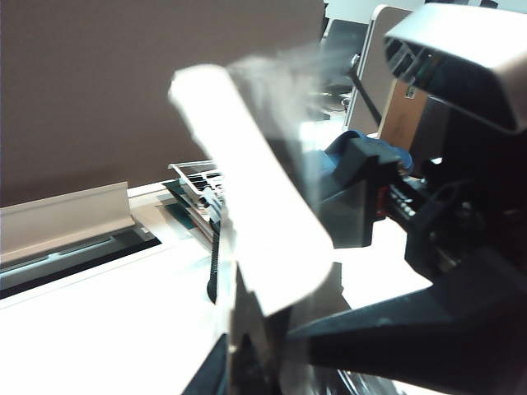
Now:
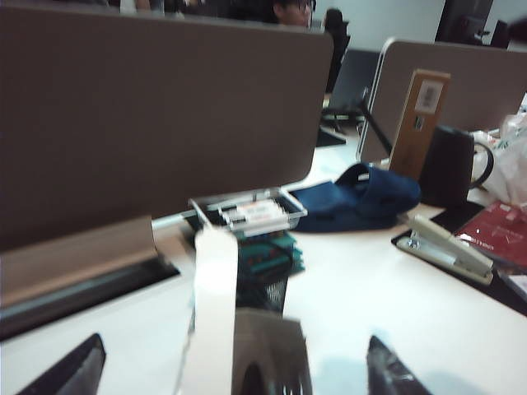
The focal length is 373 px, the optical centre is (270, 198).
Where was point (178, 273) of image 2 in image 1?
[159, 243]
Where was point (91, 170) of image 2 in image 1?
[57, 126]
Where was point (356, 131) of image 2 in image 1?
[342, 106]
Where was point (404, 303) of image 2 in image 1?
[401, 271]
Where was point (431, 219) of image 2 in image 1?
hidden
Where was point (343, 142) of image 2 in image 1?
[328, 118]
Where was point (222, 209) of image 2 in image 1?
[207, 176]
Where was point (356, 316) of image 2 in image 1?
[351, 285]
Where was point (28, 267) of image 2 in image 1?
out of view
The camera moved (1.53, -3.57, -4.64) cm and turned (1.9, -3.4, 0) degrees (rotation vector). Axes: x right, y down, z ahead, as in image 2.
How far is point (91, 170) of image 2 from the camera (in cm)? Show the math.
Match in image 1: (57, 126)
Lens distortion: small
Without the rotation = (57, 126) rotated by (-1.9, 3.4, 0) degrees = (87, 141)
Disparity in y = 141 − 170 = -29 px
Pixels from centre = 141 − 198 = -57 px
Depth = (focal length × move down − pixels from centre × move ahead) / disparity = (373 × (-3.57) − (-57) × (-4.64)) / (-29) = (-1331.61 − 264.48) / (-29) = -1596.09 / (-29) = 55.0 cm
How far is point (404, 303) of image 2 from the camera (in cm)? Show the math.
Match in image 1: (401, 271)
Lens distortion: small
Without the rotation = (401, 271) rotated by (-1.9, 3.4, 0) degrees = (427, 286)
Disparity in x = 427 − 404 = 23 px
Pixels from centre = 427 − 270 = 157 px
Depth = (focal length × move right − pixels from centre × move ahead) / disparity = (373 × 1.53 − 157 × (-4.64)) / 23 = (570.69 − (-728.48)) / 23 = 1299.17 / 23 = 56.5 cm
